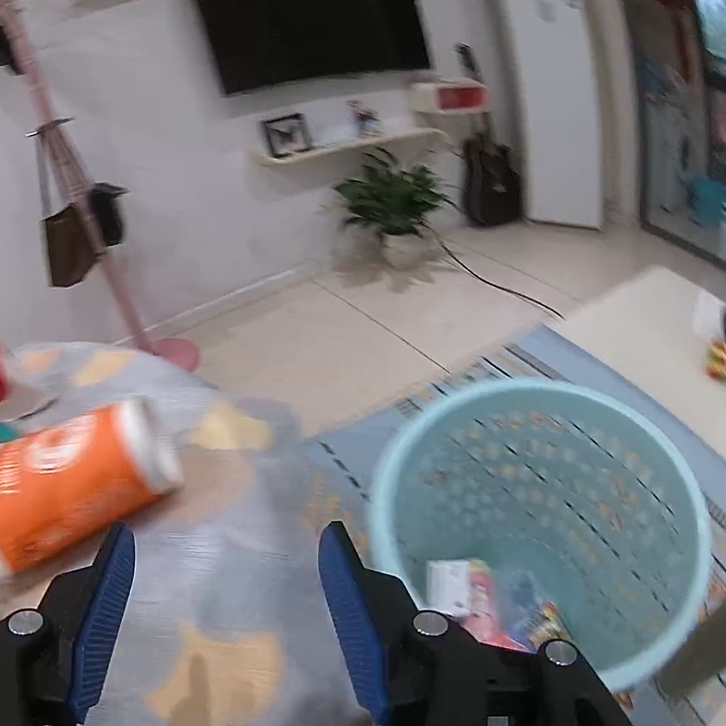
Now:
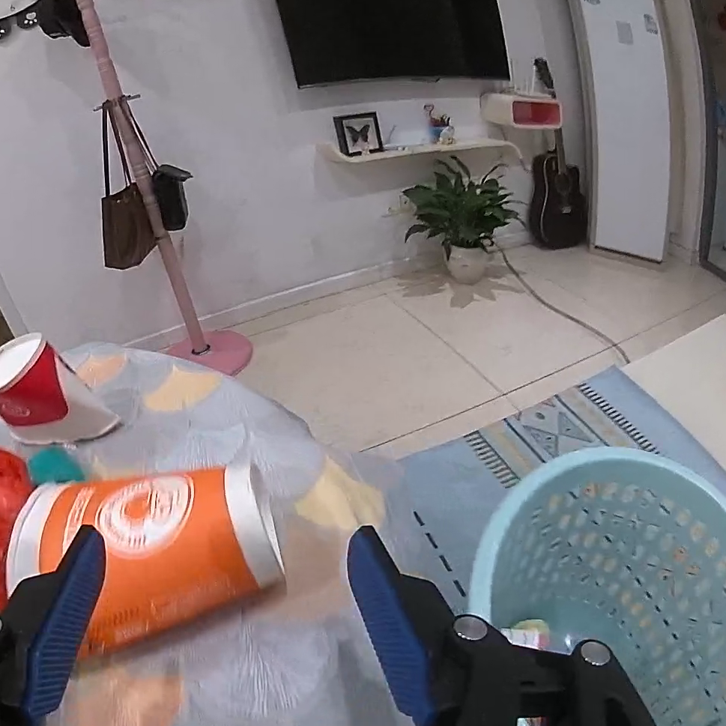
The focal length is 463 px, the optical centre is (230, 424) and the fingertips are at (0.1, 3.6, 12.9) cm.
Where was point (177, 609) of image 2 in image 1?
[86, 514]
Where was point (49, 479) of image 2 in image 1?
out of view
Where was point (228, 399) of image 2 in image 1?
[140, 367]
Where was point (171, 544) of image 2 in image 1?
[78, 461]
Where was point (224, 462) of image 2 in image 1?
[122, 401]
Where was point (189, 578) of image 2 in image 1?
[95, 487]
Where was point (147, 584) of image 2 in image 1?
[60, 494]
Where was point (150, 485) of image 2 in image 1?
[64, 425]
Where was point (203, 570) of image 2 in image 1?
[106, 481]
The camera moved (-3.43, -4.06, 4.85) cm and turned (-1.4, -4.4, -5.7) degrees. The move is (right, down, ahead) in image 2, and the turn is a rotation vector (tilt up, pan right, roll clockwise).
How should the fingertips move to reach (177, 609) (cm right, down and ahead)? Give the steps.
Same point in image 1: (86, 514)
Lens distortion: small
Corrected for the turn = (86, 514) rotated by (1.4, 4.4, 5.7) degrees = (117, 488)
Parallax in y = 488 - 609 = -121 px
Pixels from centre = 488 - 424 = 64 px
Depth = (focal length × move down - pixels from centre × move ahead) / parallax = (463 × (-4.06) - 64 × 4.85) / (-121) = (-1879.78 - 310.4) / (-121) = -2190.18 / (-121) = 18.1 cm
Right of the camera ≈ -2.2 cm
Down from the camera ≈ 7.7 cm
From the fingertips = (right, down, depth) - fingertips = (-2.2, 7.7, 18.1) - (0.1, 3.6, 12.9) = (-2.3, 4.1, 5.2) cm
Would closing now pinch that exact spot? no
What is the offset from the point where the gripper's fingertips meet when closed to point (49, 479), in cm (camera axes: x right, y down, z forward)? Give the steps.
Same point in image 1: out of view, so can't triangulate
Estimated depth ≈ 25.2 cm
Right of the camera ≈ -10.4 cm
Down from the camera ≈ 3.1 cm
From the fingertips = (right, down, depth) - fingertips = (-10.4, 3.1, 25.2) - (0.1, 3.6, 12.9) = (-10.5, -0.5, 12.3) cm
Would closing now pinch that exact spot? no
